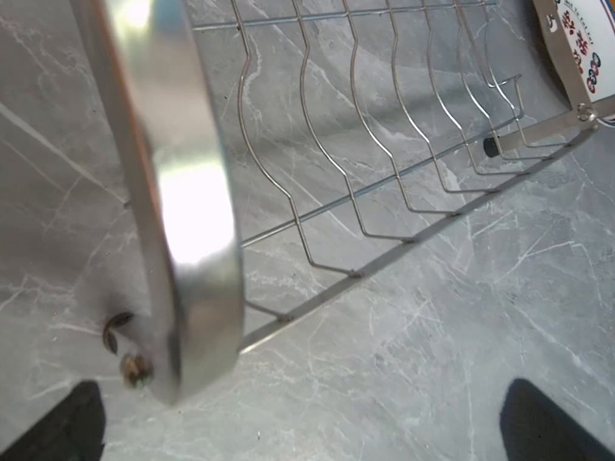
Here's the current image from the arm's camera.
- What's the range from the camera to the surface at x=425, y=219? [cm]
- 29.6 cm
- Tell me the distance from the viewpoint to the surface at x=317, y=216. [cm]
- 24.6 cm
- what is distance of the surface at x=494, y=254 to the camera
[cm]
- 33.4 cm
- In this picture, how far from the camera is the surface at x=269, y=406? [cm]
- 21.9 cm
